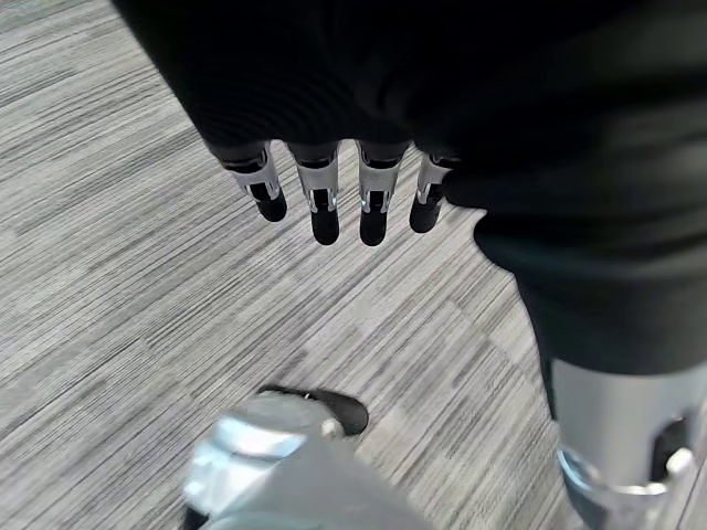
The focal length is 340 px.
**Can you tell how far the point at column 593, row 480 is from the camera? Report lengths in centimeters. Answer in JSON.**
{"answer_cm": 12.1}

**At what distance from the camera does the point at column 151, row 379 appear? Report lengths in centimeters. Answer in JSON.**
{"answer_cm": 50.3}

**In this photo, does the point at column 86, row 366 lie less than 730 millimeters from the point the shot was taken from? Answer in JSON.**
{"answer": true}

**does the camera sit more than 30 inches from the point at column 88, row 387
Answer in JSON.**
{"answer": false}

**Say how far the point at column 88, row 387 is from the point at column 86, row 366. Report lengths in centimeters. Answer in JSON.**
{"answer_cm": 3.0}

